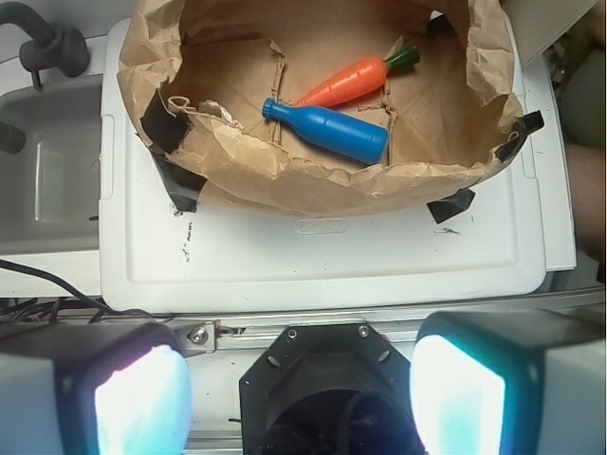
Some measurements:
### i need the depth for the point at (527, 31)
10.1 inches

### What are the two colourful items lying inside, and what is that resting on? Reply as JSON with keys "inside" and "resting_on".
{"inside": "open brown paper bag", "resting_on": "white plastic surface"}

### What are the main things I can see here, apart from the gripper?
Carrot, blue bottle, brown paper bag, sink, faucet, white plastic lid

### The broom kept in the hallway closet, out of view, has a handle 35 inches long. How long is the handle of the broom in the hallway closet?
35 inches

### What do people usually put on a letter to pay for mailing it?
A postage stamp

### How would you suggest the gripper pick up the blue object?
Close the fingers across its narrow sides near the middle and lift it straight up.

